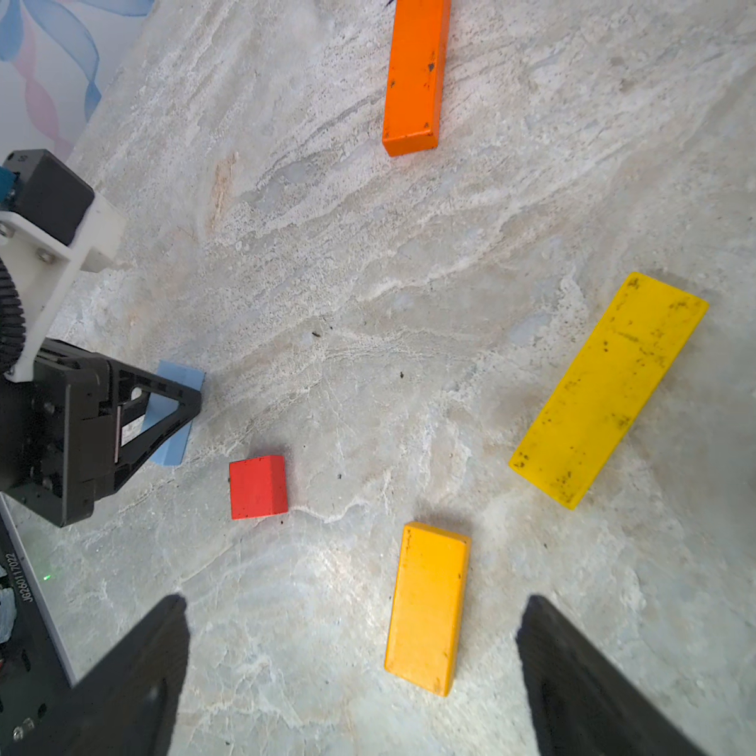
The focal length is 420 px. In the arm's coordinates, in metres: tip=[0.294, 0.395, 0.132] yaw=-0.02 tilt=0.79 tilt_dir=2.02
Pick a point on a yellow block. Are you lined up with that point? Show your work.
Yellow block: at (651, 319)
Where the gripper would land if lowered vertically: (454, 554)
Error right in the image ≈ 0.082 m
Error up in the image ≈ 0.088 m
Image right, in the arm's axes = (cos(yaw), sin(yaw)) = (cos(-0.02), sin(-0.02)) = (1.000, -0.020)
Image up, in the arm's axes = (-sin(yaw), cos(yaw)) = (0.020, 1.000)
Move = error right × image right + error up × image up = 0.082 × (1.000, -0.020) + 0.088 × (0.020, 1.000) = (0.084, 0.086) m
Target = tip + move = (0.294, 0.395) + (0.084, 0.086) = (0.378, 0.481) m
Distance to move = √(0.084² + 0.086²) = 0.120 m
Lined up (within 0.02 m)? 0.120 ≥ 0.02, so no
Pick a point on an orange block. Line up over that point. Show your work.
Orange block: at (404, 137)
Where the gripper would land if lowered vertically: (454, 554)
Error right in the image ≈ -0.018 m
Error up in the image ≈ 0.198 m
Image right, in the arm's axes = (cos(yaw), sin(yaw)) = (cos(-0.02), sin(-0.02)) = (1.000, -0.020)
Image up, in the arm's axes = (-sin(yaw), cos(yaw)) = (0.020, 1.000)
Move = error right × image right + error up × image up = -0.018 × (1.000, -0.020) + 0.198 × (0.020, 1.000) = (-0.014, 0.198) m
Target = tip + move = (0.294, 0.395) + (-0.014, 0.198) = (0.280, 0.593) m
Distance to move = √((-0.014)² + 0.198²) = 0.198 m
Lined up before moving (within 0.02 m)? 0.198 ≥ 0.02, so no
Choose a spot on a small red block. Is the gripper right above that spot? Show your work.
Small red block: at (256, 476)
Where the gripper would land if lowered vertically: (454, 554)
Error right in the image ≈ -0.107 m
Error up in the image ≈ 0.031 m
Image right, in the arm's axes = (cos(yaw), sin(yaw)) = (cos(-0.02), sin(-0.02)) = (1.000, -0.020)
Image up, in the arm's axes = (-sin(yaw), cos(yaw)) = (0.020, 1.000)
Move = error right × image right + error up × image up = -0.107 × (1.000, -0.020) + 0.031 × (0.020, 1.000) = (-0.106, 0.033) m
Target = tip + move = (0.294, 0.395) + (-0.106, 0.033) = (0.188, 0.428) m
Distance to move = √((-0.106)² + 0.033²) = 0.111 m
Lined up (within 0.02 m)? 0.111 ≥ 0.02, so no
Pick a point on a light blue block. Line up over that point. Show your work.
Light blue block: at (168, 455)
Where the gripper would land if lowered vertically: (454, 554)
Error right in the image ≈ -0.180 m
Error up in the image ≈ 0.043 m
Image right, in the arm's axes = (cos(yaw), sin(yaw)) = (cos(-0.02), sin(-0.02)) = (1.000, -0.020)
Image up, in the arm's axes = (-sin(yaw), cos(yaw)) = (0.020, 1.000)
Move = error right × image right + error up × image up = -0.180 × (1.000, -0.020) + 0.043 × (0.020, 1.000) = (-0.179, 0.047) m
Target = tip + move = (0.294, 0.395) + (-0.179, 0.047) = (0.115, 0.442) m
Distance to move = √((-0.179)² + 0.047²) = 0.185 m
Lined up before moving (within 0.02 m)? 0.185 ≥ 0.02, so no
